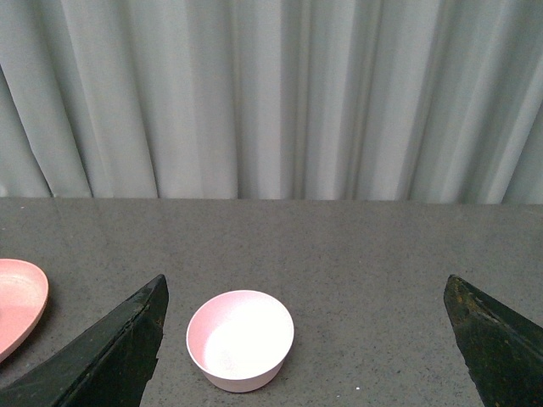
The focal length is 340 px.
Would the bowl at x=240, y=334 remain out ahead of the end effector after it moves 0.33 meters forward?
no
Need to align with the bowl at x=240, y=334: what's my horizontal and vertical correction, in m?
left by 0.049 meters, down by 0.288 meters
